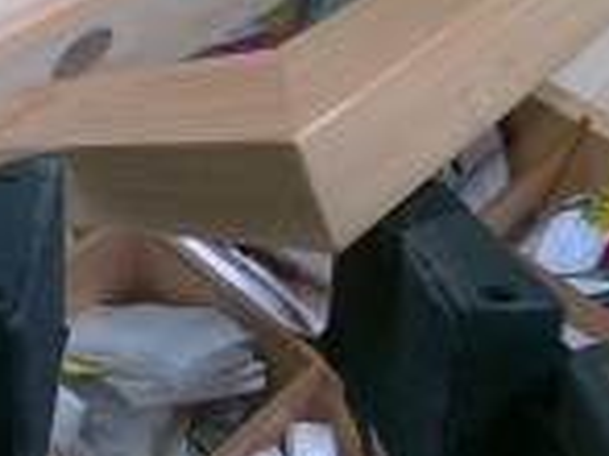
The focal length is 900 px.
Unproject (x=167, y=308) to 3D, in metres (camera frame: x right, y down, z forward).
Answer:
(-0.039, 0.023, 0.253)

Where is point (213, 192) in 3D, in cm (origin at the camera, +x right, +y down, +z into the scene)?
(-1.0, -0.4, 9.4)

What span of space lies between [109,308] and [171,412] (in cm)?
4.3

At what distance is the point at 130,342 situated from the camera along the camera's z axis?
22.6 centimetres

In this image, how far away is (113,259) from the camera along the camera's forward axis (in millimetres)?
260

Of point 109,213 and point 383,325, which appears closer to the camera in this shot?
point 383,325

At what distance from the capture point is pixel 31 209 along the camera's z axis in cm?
8.7

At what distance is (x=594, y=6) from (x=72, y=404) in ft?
0.492

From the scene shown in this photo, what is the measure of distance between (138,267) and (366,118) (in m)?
0.188

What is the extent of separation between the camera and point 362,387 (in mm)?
98

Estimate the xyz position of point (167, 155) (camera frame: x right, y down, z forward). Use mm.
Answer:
(-15, -8, 94)

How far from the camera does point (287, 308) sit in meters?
0.259

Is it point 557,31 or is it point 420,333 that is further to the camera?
point 557,31

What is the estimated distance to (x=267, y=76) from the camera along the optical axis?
101 mm

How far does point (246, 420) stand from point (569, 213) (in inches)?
5.11

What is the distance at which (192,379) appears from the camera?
0.732 ft

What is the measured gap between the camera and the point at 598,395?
73 mm

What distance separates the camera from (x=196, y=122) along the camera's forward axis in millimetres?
96
